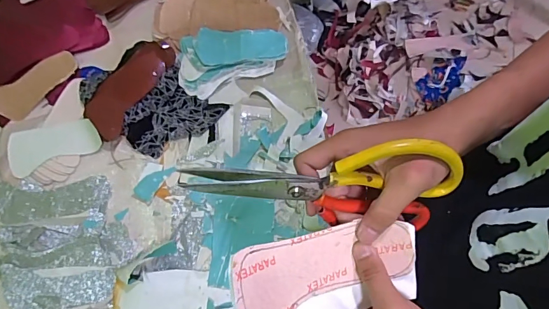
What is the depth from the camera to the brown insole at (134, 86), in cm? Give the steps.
Edge pixels: (171, 47), (102, 141)
Actual size parallel to the image plane ~ 20.5 cm
Size in the image = sqrt((171 - 102)**2 + (141 - 47)**2) = 117 px
Focal length ~ 390 px
Distance from the camera = focal length * actual size / size in the image = 390 * 20.5 / 117 = 68.3 cm
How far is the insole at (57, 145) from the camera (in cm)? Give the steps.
Edge pixels: (7, 161), (96, 129)
Actual size parallel to the image plane ~ 16.2 cm
Size in the image = sqrt((96 - 7)**2 + (161 - 129)**2) = 95 px
Distance from the camera = focal length * actual size / size in the image = 390 * 16.2 / 95 = 66.5 cm
